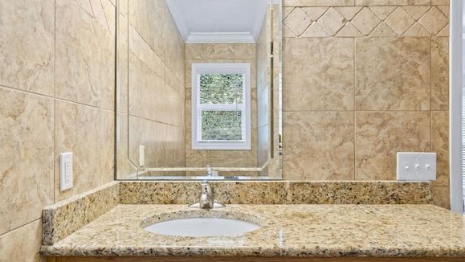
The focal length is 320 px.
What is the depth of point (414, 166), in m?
1.392
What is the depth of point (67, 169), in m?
0.977
